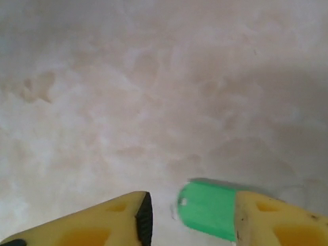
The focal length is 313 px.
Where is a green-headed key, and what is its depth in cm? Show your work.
Position in the image: (208, 209)
Opposite edges: (203, 232), (215, 183)
Apparent size = √((215 - 203)² + (232 - 183)²) = 50 px
Actual size ≈ 2.4 cm
Distance = focal length · actual size / apparent size = 313 · 2.4 / 50 = 15.0 cm
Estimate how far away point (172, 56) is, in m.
0.191
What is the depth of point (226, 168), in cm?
15.4
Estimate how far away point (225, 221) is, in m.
0.144
